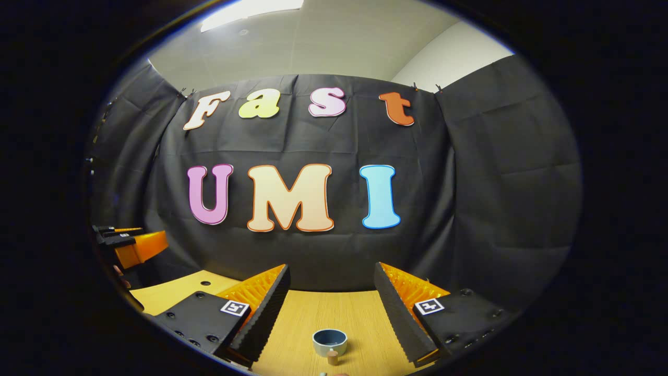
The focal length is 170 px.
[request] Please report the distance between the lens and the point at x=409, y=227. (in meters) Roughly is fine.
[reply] Roughly 0.67 m.
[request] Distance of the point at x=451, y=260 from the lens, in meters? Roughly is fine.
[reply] Roughly 0.66 m.
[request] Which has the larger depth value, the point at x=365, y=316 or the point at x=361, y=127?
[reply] The point at x=361, y=127 is the farther one.
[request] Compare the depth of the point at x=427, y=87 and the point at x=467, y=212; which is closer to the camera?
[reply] The point at x=467, y=212, by the look of it.
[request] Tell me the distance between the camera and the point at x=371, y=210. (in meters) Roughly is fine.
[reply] It's about 0.67 m away.
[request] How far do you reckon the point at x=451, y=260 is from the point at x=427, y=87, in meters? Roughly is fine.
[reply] About 1.67 m.
